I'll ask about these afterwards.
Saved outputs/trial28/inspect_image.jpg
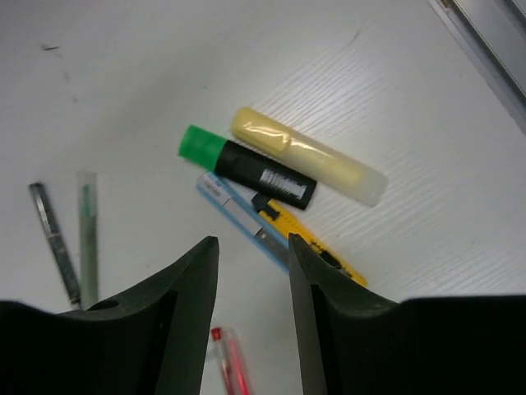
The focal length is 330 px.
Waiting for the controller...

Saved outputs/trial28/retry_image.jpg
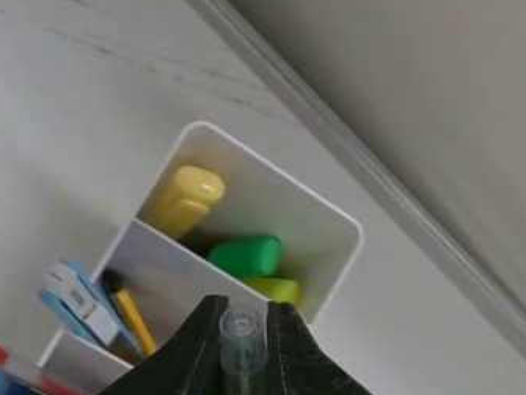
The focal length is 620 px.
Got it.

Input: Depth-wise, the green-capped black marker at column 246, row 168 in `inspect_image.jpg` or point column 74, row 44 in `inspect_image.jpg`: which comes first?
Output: The green-capped black marker at column 246, row 168 in `inspect_image.jpg`.
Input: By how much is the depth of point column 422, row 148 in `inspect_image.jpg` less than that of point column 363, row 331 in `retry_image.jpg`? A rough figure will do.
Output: 19 centimeters.
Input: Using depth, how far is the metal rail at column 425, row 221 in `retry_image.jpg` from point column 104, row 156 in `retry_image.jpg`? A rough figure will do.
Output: 26 centimeters.
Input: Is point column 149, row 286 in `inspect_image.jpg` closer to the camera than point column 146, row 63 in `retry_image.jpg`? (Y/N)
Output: Y.
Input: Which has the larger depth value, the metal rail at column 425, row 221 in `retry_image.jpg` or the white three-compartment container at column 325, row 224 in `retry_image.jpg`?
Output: The metal rail.
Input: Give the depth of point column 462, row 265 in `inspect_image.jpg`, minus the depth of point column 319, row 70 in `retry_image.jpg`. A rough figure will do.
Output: -29 centimeters.
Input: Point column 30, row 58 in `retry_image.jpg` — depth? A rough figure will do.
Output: 40 centimeters.
